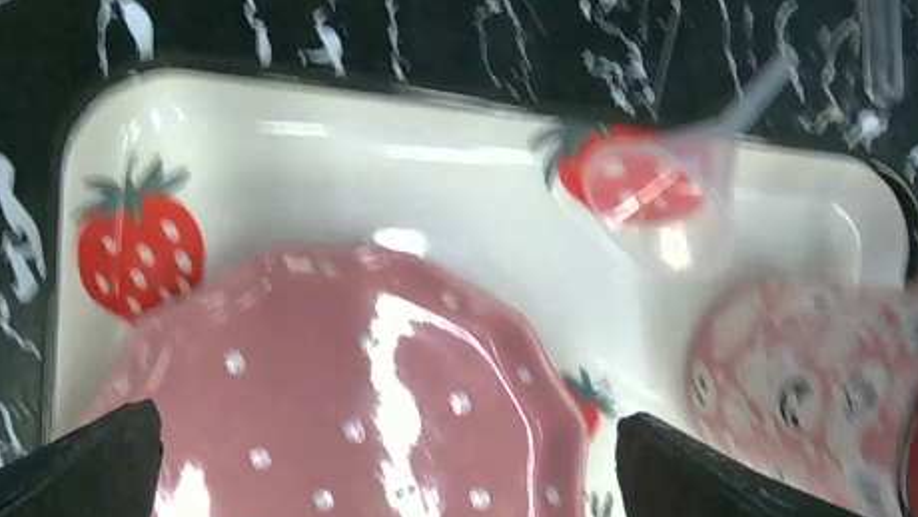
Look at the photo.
Does 0.25 meters of forward motion overshoot the tray seen at (428, 174), in terms of where the gripper's fingertips end up? Reply YES or NO.
Answer: YES.
which way from the tray seen at (428, 174) are the jaws in the image, right or left?
Answer: Left.
